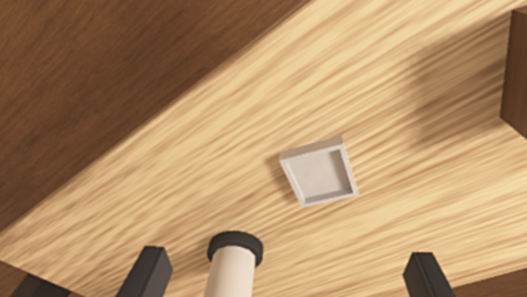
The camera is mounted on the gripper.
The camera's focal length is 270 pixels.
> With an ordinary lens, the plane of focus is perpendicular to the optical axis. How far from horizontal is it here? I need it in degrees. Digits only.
39
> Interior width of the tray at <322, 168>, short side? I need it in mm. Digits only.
66
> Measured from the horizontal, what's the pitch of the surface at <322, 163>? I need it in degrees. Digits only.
0
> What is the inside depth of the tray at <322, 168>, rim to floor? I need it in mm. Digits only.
10
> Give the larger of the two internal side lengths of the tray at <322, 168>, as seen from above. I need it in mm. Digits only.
77
